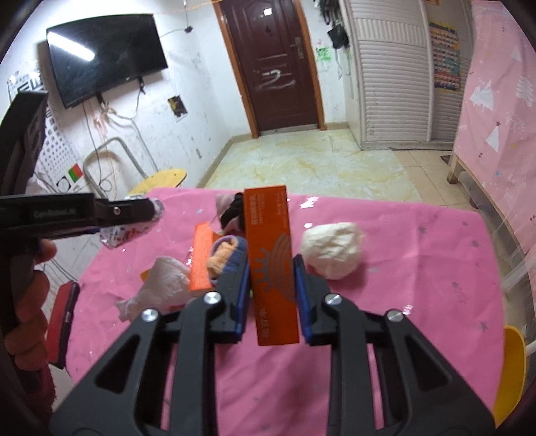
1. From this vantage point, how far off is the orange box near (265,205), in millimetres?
approximately 106 mm
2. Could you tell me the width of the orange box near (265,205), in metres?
approximately 0.022 m
